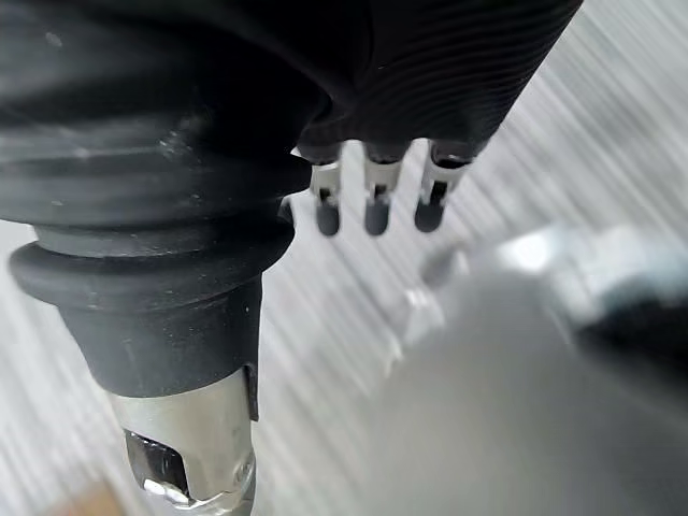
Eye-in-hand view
point x=323, y=317 or point x=196, y=482 in front - Point x=196, y=482.
point x=382, y=300 or point x=130, y=425 in front - Point x=130, y=425.
distance from point x=441, y=24 to point x=552, y=156 - 22.2 in.
distance camera to point x=668, y=87 - 18.4 in.
range to point x=441, y=24 - 2.6 in.
point x=382, y=300 distance from point x=668, y=87 - 21.3 in.
sensor-to-point x=552, y=156 distance - 20.1 in.
